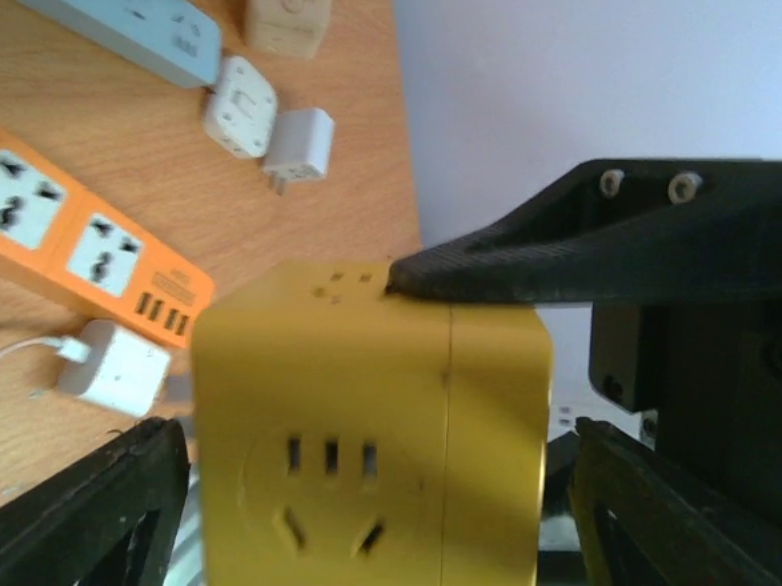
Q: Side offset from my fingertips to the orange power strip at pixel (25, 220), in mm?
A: 157 mm left, roughly.
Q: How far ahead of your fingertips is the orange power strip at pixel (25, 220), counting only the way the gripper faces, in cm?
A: 14 cm.
